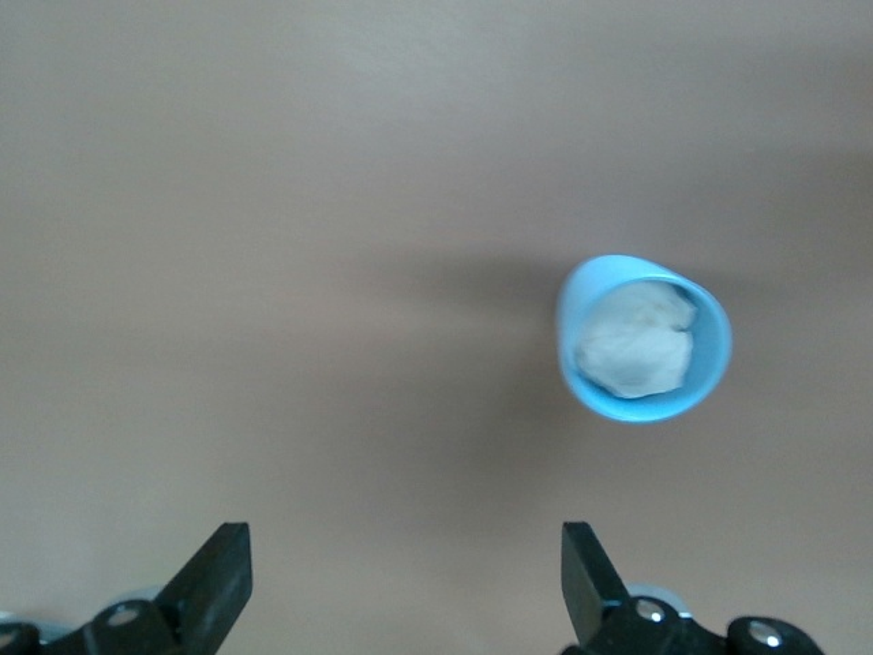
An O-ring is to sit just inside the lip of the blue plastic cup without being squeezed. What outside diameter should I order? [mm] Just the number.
71
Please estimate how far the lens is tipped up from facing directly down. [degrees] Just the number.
21
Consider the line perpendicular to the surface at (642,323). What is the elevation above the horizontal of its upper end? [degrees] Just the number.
72
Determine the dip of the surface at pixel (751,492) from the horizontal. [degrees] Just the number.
0
